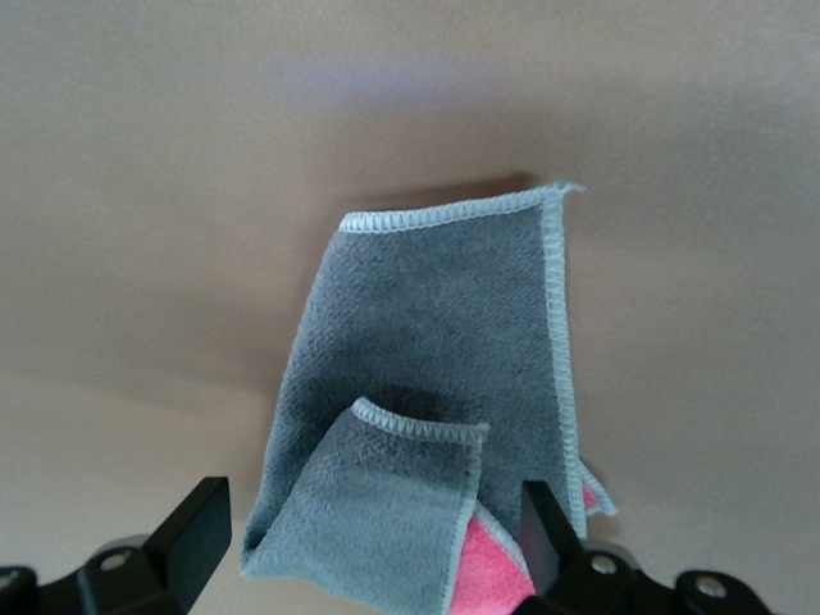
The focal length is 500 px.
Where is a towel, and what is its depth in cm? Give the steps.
Location: (426, 396)
Edges: (278, 404), (573, 397)
Size in the image = √((573 - 278)² + (404 - 397)²) = 295 px
Real size ≈ 10.7 cm
Depth = focal length · real size / size in the image = 500 · 10.7 / 295 = 18.1 cm
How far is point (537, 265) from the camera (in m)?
0.153
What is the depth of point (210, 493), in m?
0.137
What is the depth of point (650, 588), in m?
0.103
